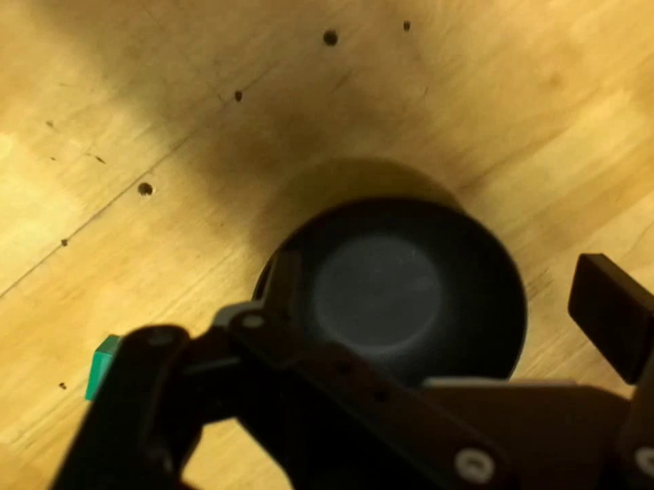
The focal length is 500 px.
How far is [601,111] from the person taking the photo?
34.2 centimetres

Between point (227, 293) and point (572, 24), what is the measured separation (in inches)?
12.03

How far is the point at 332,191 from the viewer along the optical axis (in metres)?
0.36

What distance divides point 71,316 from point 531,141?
358mm

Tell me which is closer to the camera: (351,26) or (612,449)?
(612,449)

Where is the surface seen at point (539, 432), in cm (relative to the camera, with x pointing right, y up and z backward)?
(3.5, -3.1, -8.2)

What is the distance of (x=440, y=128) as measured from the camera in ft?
1.14

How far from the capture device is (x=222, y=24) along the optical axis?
333 mm

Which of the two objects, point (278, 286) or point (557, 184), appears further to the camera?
point (557, 184)

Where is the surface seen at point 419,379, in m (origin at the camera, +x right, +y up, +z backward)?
(0.068, -0.099, -0.364)

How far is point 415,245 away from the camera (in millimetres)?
352

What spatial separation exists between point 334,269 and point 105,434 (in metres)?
0.28

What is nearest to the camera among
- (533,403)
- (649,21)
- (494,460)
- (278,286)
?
(494,460)

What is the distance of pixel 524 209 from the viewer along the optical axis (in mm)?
359

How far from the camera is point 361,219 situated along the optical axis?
338 millimetres

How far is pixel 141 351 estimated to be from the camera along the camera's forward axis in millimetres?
102

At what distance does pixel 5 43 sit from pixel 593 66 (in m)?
0.39
